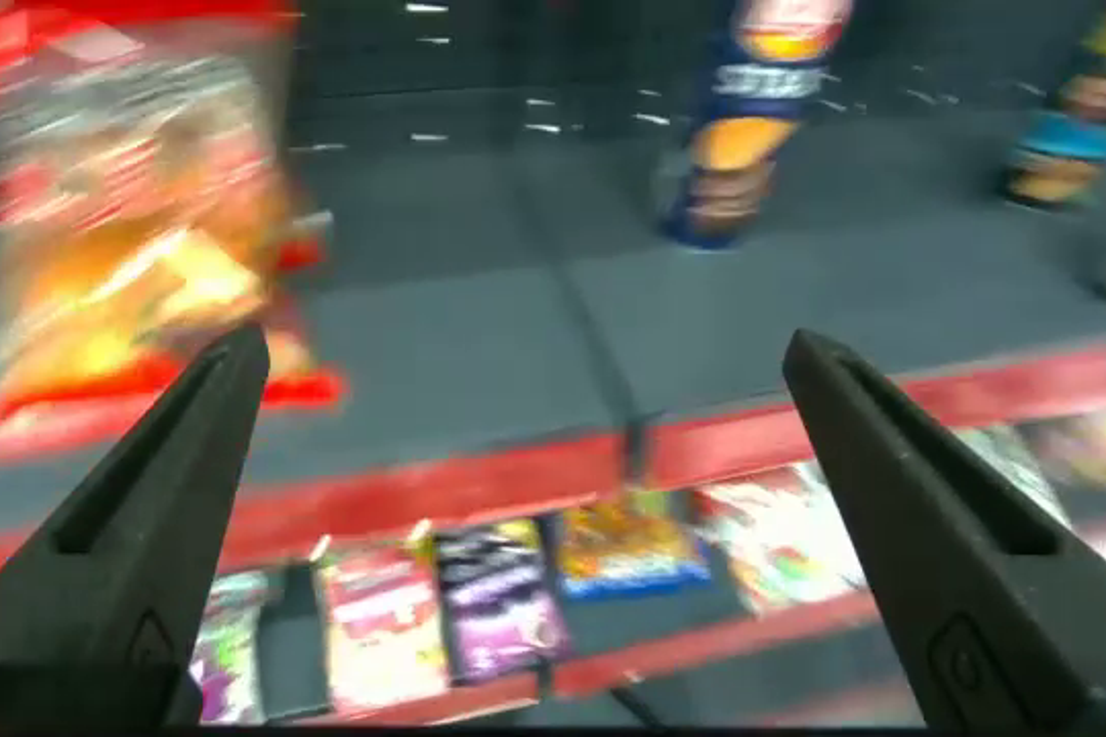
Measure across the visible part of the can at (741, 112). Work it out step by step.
Real size ≈ 6.1 cm
Opposite edges: (697, 96), (793, 132)
Size in pixels = √((793 - 697)² + (132 - 96)²) = 103 px
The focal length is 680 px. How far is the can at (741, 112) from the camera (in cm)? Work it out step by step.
Distance from the camera = focal length · real size / size in pixels = 680 · 6.1 / 103 = 40.3 cm
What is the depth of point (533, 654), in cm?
66.6
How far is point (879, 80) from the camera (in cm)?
59.7
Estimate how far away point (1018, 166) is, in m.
0.519
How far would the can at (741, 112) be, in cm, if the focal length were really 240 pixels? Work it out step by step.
Distance from the camera = focal length · real size / size in pixels = 240 · 6.1 / 103 = 14.2 cm
